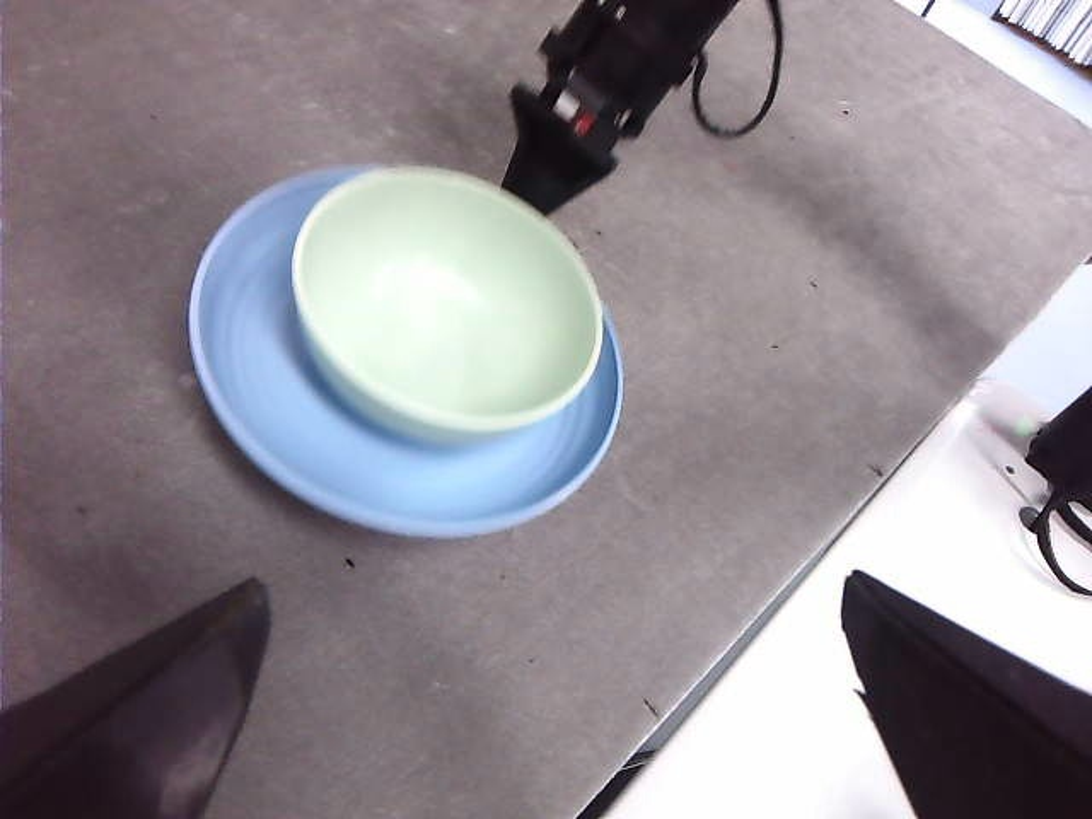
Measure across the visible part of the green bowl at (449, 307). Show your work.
Physical size ≈ 14.9 cm
Edges: (297, 304), (599, 304)
Size in the image = 599 − 297 = 302 px
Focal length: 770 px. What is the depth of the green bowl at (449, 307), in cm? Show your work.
Depth = focal length × physical size ÷ size in the image = 770 × 14.9 ÷ 302 = 38.0 cm
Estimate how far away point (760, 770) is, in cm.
36.3
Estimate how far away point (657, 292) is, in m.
0.534
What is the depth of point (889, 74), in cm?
80.7
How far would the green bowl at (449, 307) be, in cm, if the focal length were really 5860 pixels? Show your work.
Depth = focal length × physical size ÷ size in the image = 5860 × 14.9 ÷ 302 = 289.1 cm
